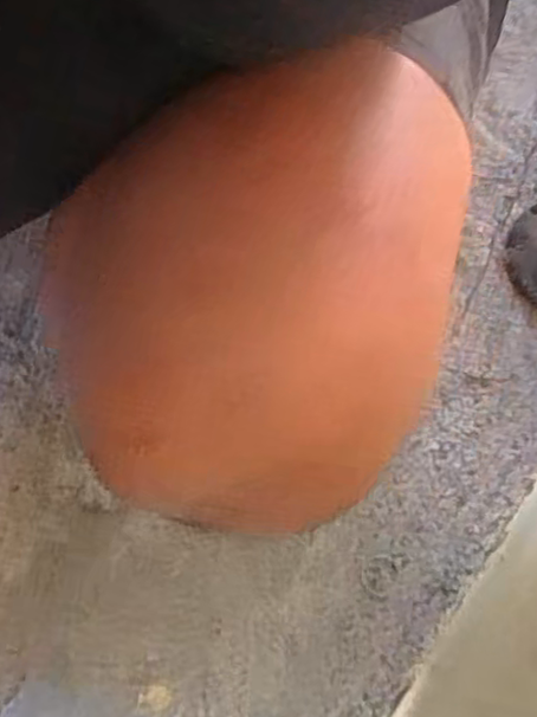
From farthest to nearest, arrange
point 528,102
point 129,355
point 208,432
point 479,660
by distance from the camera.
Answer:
point 528,102 > point 479,660 > point 129,355 > point 208,432

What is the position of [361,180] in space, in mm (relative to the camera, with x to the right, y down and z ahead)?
(32, -62, 268)

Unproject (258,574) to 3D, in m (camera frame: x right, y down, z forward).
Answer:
(-0.008, 0.164, 0.599)

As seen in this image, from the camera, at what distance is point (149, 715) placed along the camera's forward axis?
56.1cm

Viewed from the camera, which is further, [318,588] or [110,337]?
[318,588]

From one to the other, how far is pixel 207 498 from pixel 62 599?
379mm

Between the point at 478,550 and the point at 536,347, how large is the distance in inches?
7.24

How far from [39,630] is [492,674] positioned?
329mm

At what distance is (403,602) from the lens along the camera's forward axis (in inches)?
23.65

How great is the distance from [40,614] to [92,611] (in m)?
0.038

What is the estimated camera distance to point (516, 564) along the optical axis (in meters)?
0.498

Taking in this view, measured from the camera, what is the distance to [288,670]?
1.900 ft

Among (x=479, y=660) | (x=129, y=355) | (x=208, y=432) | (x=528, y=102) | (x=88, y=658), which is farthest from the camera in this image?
(x=528, y=102)

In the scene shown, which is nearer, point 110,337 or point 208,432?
point 208,432

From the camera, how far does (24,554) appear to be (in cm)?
59.3

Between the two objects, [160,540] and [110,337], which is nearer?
[110,337]

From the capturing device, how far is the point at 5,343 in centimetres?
64.8

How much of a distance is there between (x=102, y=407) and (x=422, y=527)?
425mm

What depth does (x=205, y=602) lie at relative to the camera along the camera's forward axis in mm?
588

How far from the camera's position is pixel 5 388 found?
636 millimetres

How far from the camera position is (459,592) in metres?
0.603

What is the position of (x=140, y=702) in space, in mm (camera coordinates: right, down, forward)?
(-93, 246, 564)

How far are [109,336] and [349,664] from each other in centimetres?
41.5
